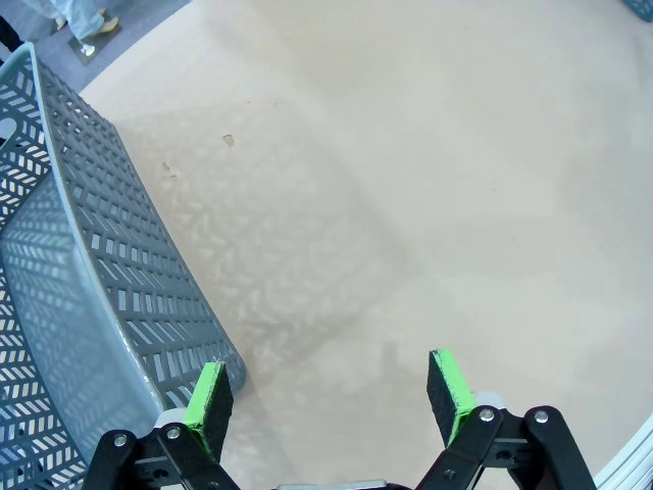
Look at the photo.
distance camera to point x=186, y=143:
0.29 m
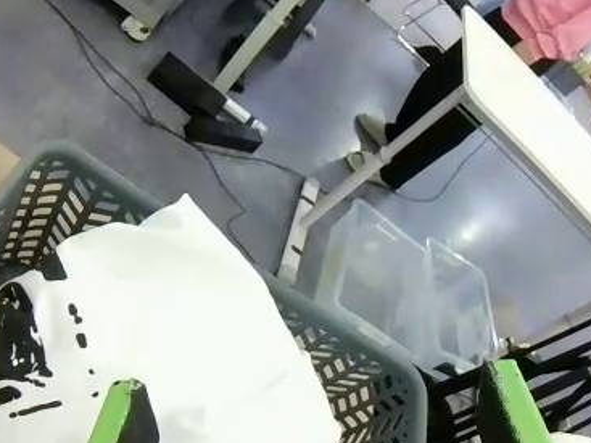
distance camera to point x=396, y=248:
2.13 m
